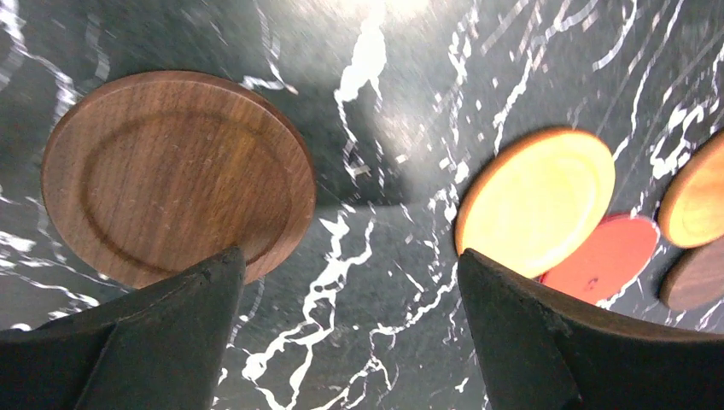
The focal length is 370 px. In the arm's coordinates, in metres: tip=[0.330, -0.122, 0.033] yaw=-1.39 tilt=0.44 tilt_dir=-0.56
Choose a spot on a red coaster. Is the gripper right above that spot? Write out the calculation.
Red coaster: pixel (611, 256)
Spot straight below the gripper: (337, 226)
Gap right in the picture ≈ 0.181 m
Gap up in the picture ≈ -0.057 m
Picture right, in the arm's axes = (cos(yaw), sin(yaw)) = (cos(-1.39), sin(-1.39)) = (0.180, -0.984)
Picture up, in the arm's axes = (-sin(yaw), cos(yaw)) = (0.984, 0.180)
Move = gap right * picture right + gap up * picture up = 0.181 * (0.180, -0.984) + (-0.057) * (0.984, 0.180) = (-0.024, -0.188) m
Target = tip + move = (0.330, -0.122) + (-0.024, -0.188) = (0.306, -0.310) m
Length of the move = sqrt((-0.024)^2 + (-0.188)^2) = 0.190 m
Lined up (within 0.02 m)? 0.190 >= 0.02, so no
